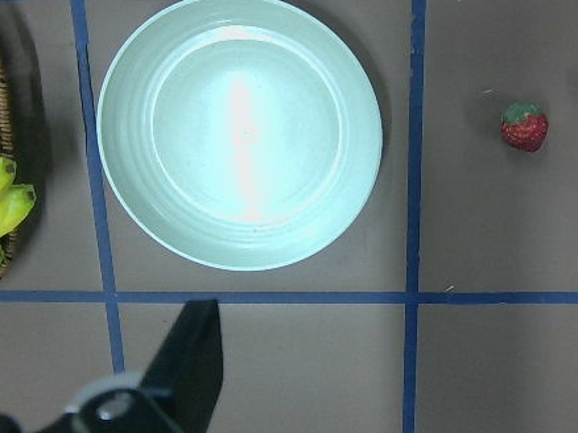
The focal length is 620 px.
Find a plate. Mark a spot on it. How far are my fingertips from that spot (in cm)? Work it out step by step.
Where the fingertips would meet: pixel (404, 310), depth: about 15.9 cm
Plate: pixel (239, 122), depth: about 44.5 cm
Forward = object depth - fingertip depth = 44.5 - 15.9 = 28.6 cm
Right of the fingertips: about -9.8 cm
Down from the fingertips: about -6.6 cm
Total distance = sqrt(forward^2 + right^2 + down^2) = sqrt(28.6^2 + (-9.8)^2 + (-6.6)^2) = 30.9 cm
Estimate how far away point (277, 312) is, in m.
0.490
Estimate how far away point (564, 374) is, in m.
0.501
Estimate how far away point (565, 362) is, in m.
0.498
